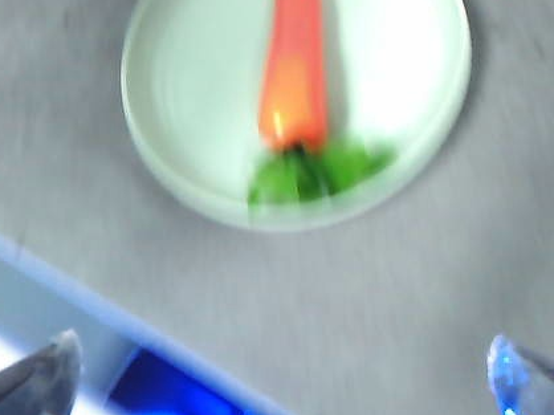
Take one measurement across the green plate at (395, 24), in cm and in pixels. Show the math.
Physical size: about 20.1 cm
Opposite edges: (121, 76), (468, 76)
Apparent size = 468 - 121 = 347 px
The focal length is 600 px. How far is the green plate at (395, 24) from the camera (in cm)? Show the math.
Distance = focal length * physical size / apparent size = 600 * 20.1 / 347 = 34.8 cm
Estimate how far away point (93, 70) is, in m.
0.385
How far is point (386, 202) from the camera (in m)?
0.332
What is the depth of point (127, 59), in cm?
36.4
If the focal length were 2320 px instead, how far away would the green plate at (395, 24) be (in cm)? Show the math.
Distance = focal length * physical size / apparent size = 2320 * 20.1 / 347 = 134.4 cm
